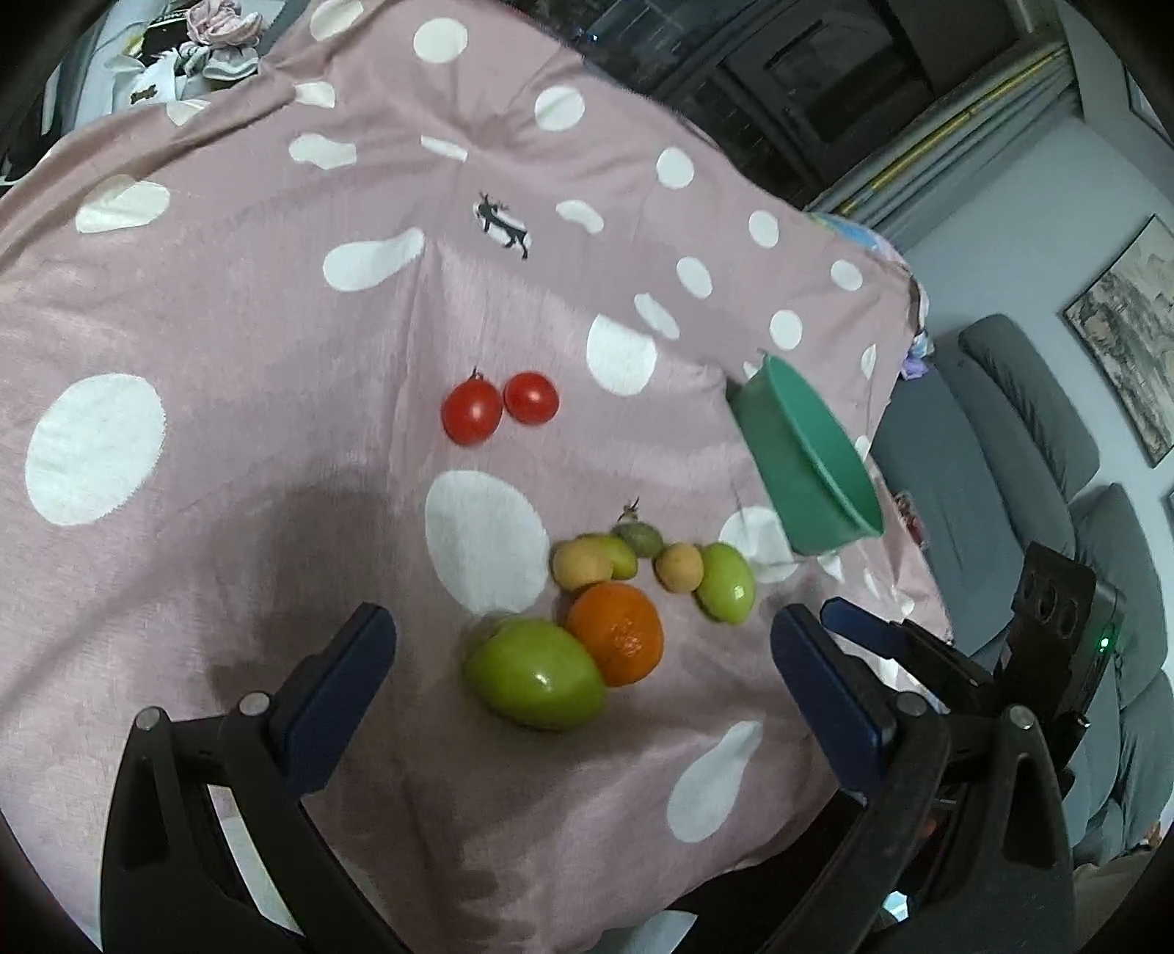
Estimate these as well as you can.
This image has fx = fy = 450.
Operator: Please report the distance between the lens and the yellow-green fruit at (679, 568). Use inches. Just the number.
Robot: 9.3
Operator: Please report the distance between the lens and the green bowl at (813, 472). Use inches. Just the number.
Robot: 12.3
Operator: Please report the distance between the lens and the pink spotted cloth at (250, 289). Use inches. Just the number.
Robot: 6.5
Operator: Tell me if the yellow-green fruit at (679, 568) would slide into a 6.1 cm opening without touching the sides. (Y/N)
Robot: Y
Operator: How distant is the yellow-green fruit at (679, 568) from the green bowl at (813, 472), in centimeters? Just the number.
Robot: 15.3
